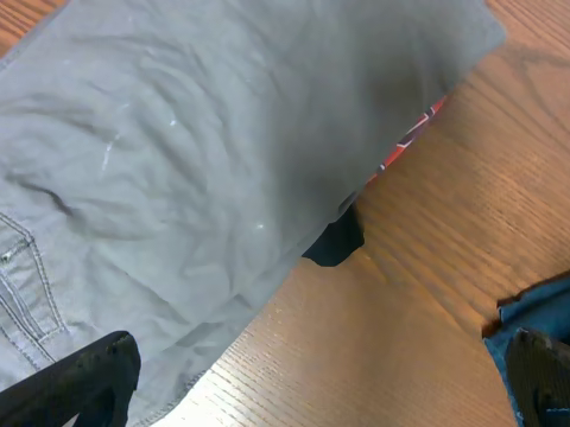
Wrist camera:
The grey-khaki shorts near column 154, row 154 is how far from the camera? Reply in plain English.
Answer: The camera is separated from the grey-khaki shorts near column 154, row 154 by 28.6 cm.
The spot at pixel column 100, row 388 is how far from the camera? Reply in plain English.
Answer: The camera is separated from the spot at pixel column 100, row 388 by 8.5 cm.
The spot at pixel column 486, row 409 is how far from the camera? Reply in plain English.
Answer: The camera is separated from the spot at pixel column 486, row 409 by 29.6 cm.
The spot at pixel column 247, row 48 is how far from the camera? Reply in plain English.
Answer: The camera is separated from the spot at pixel column 247, row 48 by 29.9 cm.
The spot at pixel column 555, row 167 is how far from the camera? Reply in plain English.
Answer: The camera is separated from the spot at pixel column 555, row 167 by 33.2 cm.
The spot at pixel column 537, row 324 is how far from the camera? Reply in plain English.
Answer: The camera is separated from the spot at pixel column 537, row 324 by 30.3 cm.
